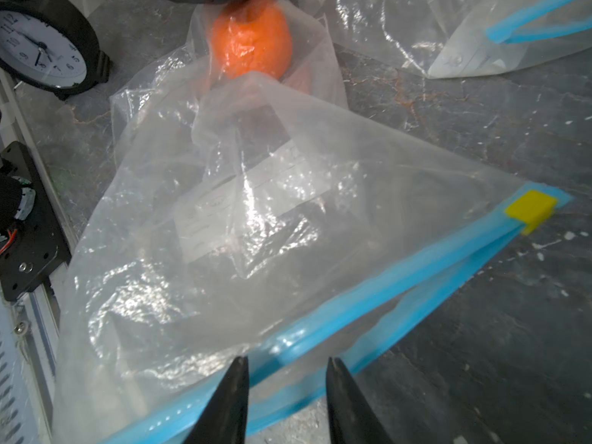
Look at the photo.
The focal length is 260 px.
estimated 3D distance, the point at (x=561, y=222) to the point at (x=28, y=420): 0.415 m
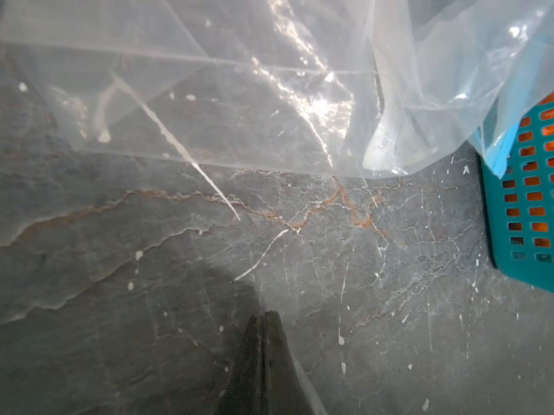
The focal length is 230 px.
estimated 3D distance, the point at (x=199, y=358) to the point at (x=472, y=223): 0.222 m
